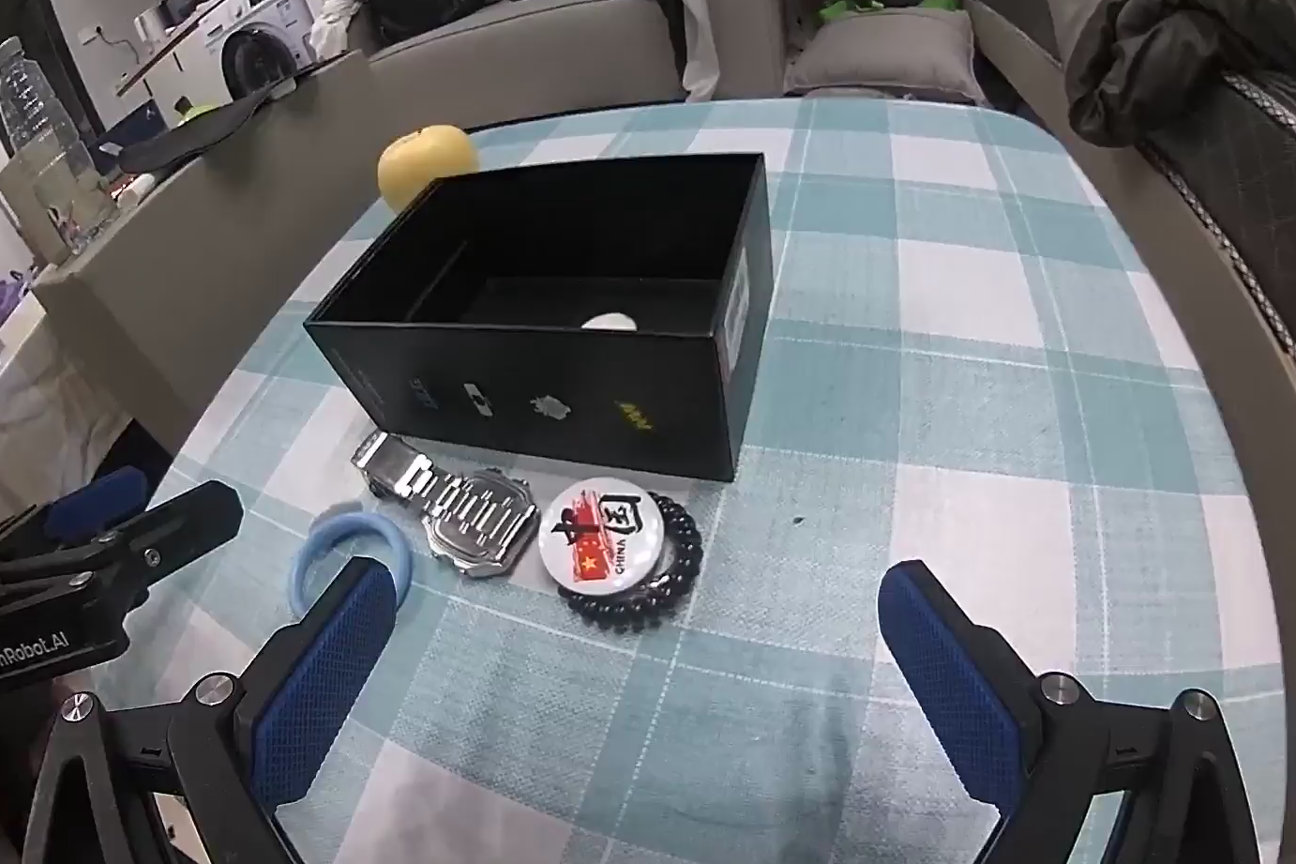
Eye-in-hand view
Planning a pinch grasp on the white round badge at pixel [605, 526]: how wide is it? 4.2cm
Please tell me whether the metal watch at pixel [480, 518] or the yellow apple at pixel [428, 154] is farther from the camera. the yellow apple
